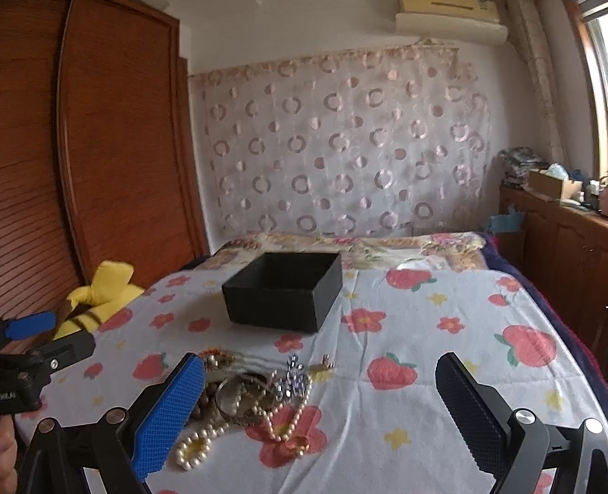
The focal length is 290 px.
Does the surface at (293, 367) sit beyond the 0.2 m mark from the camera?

Yep

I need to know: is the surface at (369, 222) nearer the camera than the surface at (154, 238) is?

Nope

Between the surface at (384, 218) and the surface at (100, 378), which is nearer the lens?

surface at (100, 378)

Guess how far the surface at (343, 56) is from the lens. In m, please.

1.83

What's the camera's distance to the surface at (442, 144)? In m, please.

1.87

